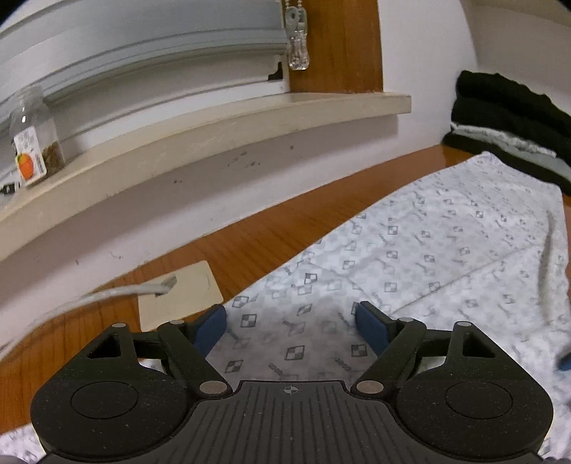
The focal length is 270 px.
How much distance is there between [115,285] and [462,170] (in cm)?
49.6

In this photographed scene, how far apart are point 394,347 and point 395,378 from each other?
0.66 inches

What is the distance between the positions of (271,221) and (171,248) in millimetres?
107

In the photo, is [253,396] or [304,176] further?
[304,176]

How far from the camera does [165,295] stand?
20.3 cm

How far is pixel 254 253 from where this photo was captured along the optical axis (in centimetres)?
24.2

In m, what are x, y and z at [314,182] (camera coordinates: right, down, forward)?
(0.028, -0.078, 0.337)

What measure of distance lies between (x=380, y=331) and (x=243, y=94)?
337 mm

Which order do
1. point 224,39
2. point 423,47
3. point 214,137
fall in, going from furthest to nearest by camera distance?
point 423,47, point 224,39, point 214,137

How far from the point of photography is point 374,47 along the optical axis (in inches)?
10.98

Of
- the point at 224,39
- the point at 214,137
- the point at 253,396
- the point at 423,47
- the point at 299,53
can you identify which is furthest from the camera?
the point at 423,47

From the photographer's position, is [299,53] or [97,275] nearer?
[97,275]

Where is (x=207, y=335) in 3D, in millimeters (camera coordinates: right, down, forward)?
(-39, 41, 113)

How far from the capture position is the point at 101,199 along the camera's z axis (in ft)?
0.506

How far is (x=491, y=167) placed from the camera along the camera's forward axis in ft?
1.261

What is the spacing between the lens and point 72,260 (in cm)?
18.7

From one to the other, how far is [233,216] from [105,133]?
0.603 feet

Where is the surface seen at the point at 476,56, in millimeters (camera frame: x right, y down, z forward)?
(550, -563, 515)

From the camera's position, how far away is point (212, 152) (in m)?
0.200

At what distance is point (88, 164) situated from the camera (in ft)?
0.467

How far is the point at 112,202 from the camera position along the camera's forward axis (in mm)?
197

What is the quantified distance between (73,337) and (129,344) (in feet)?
0.532

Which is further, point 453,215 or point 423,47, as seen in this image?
point 423,47
